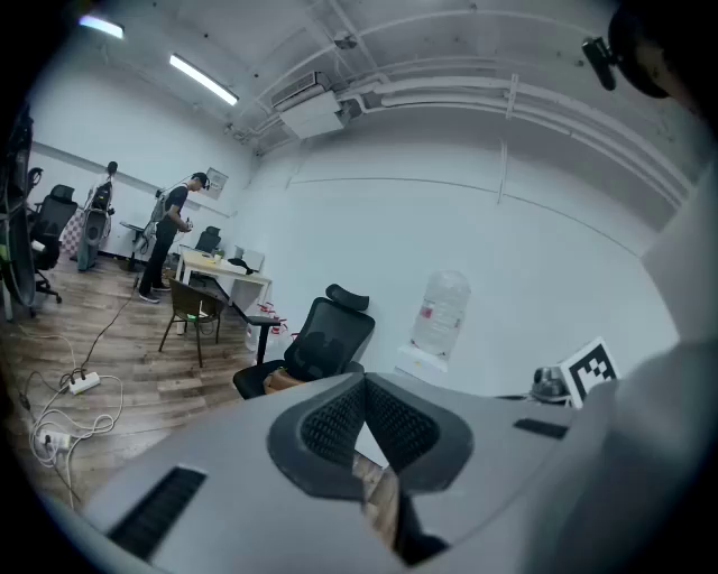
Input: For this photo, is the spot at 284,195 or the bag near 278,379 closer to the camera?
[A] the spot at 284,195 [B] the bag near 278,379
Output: [B]
